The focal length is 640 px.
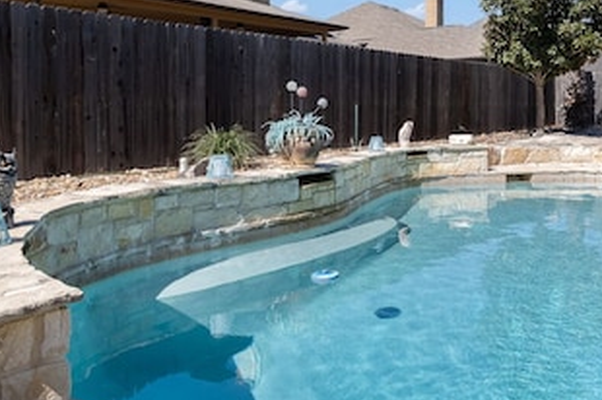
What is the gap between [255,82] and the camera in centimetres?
973

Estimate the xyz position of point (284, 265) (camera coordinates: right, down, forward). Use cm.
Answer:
(-12, 58, 609)

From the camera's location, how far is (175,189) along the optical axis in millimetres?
6156

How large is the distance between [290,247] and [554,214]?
3.81m

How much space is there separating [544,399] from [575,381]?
314 millimetres

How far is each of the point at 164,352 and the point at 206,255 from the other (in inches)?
75.8

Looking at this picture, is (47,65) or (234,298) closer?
(234,298)

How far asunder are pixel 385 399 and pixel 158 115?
5787mm

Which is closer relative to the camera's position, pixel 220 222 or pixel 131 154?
pixel 220 222

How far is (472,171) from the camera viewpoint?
36.5 feet

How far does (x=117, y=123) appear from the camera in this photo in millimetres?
8072

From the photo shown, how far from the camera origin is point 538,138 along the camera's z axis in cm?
1448

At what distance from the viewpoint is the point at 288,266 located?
6046mm

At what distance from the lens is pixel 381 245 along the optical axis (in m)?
6.88

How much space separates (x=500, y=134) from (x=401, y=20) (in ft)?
52.3

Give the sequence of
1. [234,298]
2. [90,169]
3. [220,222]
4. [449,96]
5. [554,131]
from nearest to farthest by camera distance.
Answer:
[234,298] → [220,222] → [90,169] → [449,96] → [554,131]

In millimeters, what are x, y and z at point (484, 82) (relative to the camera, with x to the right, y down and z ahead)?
(4633, -2960, 15494)

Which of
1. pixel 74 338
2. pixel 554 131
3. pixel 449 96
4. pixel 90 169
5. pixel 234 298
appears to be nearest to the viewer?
pixel 74 338

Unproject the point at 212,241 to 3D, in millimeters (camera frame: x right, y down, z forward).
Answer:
(-809, 374, 6511)

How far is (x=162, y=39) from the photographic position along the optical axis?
8.48 metres

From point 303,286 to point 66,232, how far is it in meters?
1.84

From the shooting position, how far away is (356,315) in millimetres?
4900

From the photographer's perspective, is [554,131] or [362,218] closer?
[362,218]
